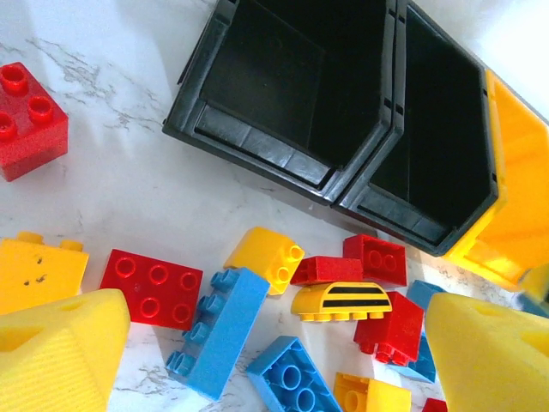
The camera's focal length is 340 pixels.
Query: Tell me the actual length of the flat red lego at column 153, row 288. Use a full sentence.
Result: The span of the flat red lego at column 153, row 288 along its longest direction is 4.8 cm.
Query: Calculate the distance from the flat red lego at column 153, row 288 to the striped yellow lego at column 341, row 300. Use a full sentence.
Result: In the real scene, the flat red lego at column 153, row 288 and the striped yellow lego at column 341, row 300 are separated by 11.4 cm, point to point.
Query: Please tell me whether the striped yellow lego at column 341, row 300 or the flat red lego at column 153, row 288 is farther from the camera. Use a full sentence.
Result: Between the striped yellow lego at column 341, row 300 and the flat red lego at column 153, row 288, the greater distance from the camera belongs to the striped yellow lego.
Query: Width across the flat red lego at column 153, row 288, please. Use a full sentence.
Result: Side to side, the width of the flat red lego at column 153, row 288 is about 3.1 cm.
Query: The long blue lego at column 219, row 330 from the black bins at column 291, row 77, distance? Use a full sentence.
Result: The distance separating the long blue lego at column 219, row 330 and the black bins at column 291, row 77 is roughly 21.2 cm.
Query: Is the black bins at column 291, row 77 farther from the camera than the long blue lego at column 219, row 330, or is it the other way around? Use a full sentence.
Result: Measured from the camera, the farther of the black bins at column 291, row 77 and the long blue lego at column 219, row 330 is the black bins.
